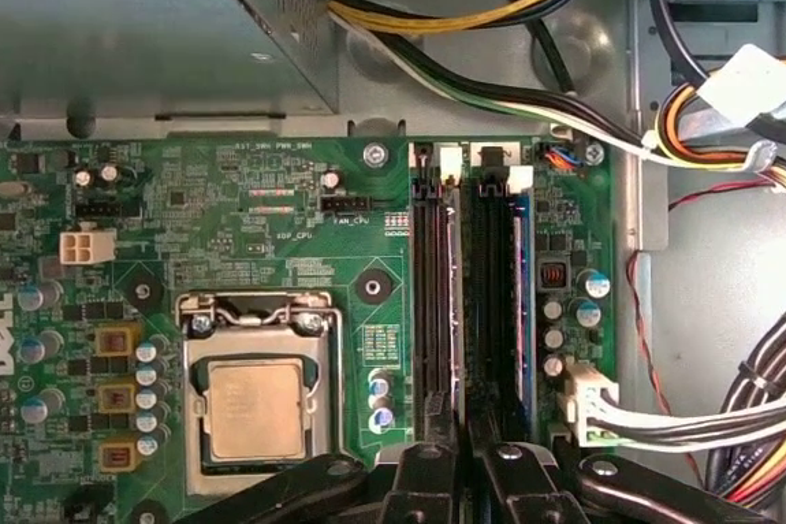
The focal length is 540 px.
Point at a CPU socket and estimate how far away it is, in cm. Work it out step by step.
Position in the image: (260, 393)
Edges: (183, 395), (341, 387)
Span in the image = √((341 - 183)² + (395 - 387)²) = 158 px
Real span ≈ 5.0 cm
Depth = focal length × real span / span in the image = 540 × 5.0 / 158 = 17.1 cm
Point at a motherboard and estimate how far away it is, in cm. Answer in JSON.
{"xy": [224, 311], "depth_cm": 17.4}
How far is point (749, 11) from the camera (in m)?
0.19
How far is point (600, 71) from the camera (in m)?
0.19
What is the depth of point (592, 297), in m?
0.18
